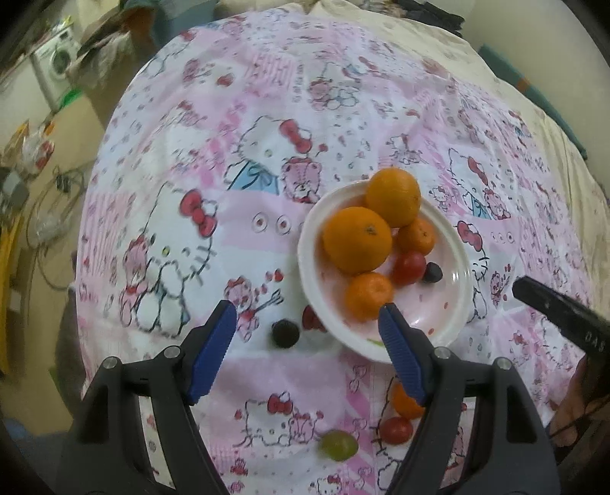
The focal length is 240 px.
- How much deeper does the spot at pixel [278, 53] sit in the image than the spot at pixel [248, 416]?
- 0.192m behind.
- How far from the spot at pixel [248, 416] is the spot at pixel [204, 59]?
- I'd say 0.470m.
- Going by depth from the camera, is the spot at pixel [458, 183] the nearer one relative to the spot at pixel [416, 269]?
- No.
